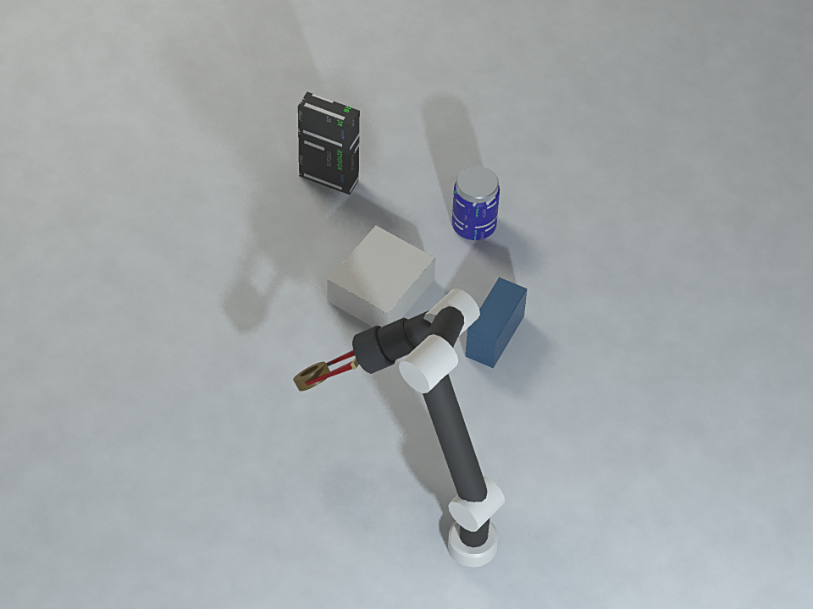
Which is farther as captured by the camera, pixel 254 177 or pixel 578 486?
pixel 254 177

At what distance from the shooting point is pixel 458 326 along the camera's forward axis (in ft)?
11.009

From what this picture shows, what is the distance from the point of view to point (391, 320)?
3714 millimetres

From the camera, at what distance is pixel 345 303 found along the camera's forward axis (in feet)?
12.268

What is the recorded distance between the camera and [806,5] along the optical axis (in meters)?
4.196

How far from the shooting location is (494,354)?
3.668 m

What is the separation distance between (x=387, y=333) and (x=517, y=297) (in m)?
0.329

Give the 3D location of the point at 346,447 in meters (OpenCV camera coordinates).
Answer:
(-0.093, 0.222, 3.602)

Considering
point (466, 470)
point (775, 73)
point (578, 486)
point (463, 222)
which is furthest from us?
point (775, 73)

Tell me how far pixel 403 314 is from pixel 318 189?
0.988ft

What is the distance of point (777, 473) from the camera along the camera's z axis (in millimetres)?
3594

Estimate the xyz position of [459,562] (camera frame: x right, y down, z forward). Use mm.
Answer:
(79, 388, 3477)

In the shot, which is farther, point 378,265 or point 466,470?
point 378,265

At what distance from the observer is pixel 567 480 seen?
3576mm

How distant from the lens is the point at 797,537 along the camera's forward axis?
3.526m

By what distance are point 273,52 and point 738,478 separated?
115.1cm

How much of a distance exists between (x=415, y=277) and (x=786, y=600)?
2.569 ft
